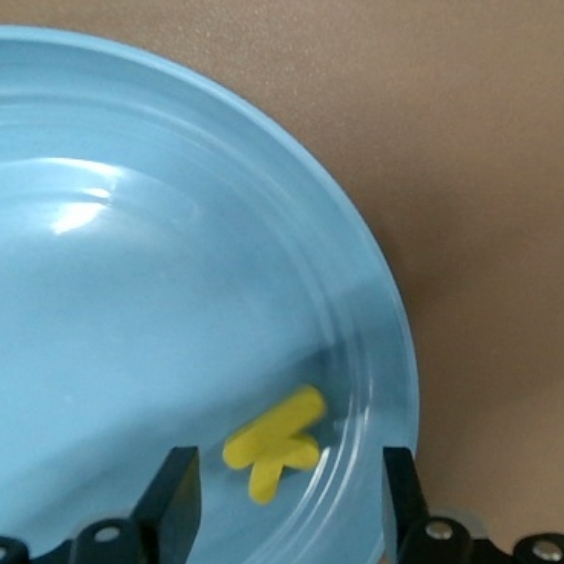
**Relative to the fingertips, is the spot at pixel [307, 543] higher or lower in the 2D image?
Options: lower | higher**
lower

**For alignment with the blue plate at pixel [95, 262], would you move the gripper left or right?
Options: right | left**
left

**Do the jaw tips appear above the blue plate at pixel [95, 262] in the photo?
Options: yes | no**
no

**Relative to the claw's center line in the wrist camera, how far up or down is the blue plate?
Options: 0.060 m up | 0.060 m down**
0.060 m up

